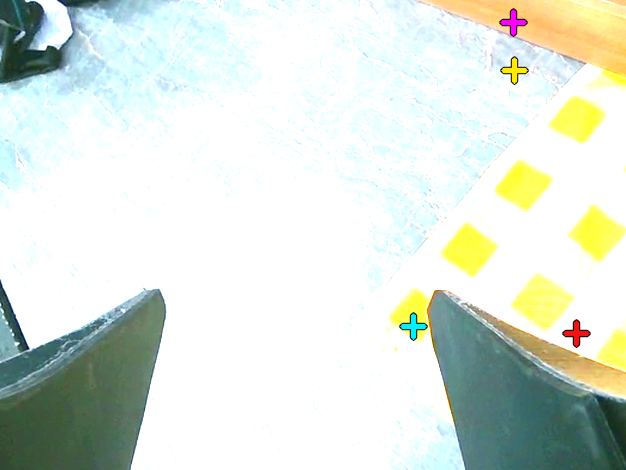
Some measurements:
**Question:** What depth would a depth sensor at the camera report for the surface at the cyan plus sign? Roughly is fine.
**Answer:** 29 cm

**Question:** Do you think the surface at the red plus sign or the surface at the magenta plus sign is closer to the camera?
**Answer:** the surface at the red plus sign

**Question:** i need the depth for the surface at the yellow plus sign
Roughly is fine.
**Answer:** 32 cm

